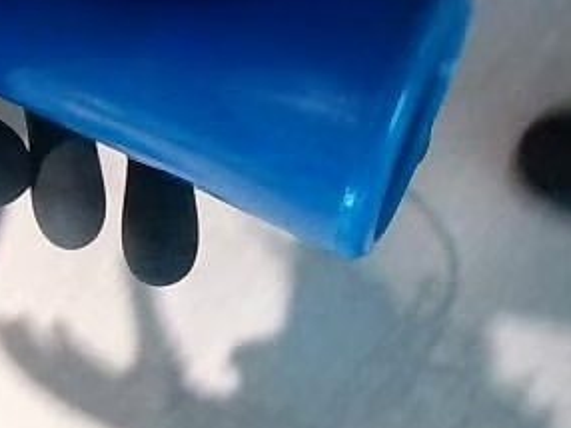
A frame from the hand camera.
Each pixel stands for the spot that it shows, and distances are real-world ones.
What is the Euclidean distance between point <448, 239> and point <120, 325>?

21.1 centimetres

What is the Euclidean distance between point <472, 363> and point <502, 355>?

1.8 centimetres

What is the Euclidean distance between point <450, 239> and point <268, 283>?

11.3 centimetres

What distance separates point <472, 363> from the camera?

40.0 centimetres or so.

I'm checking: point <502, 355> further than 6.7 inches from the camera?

Yes.

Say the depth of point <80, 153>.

It's 10.8 centimetres away.

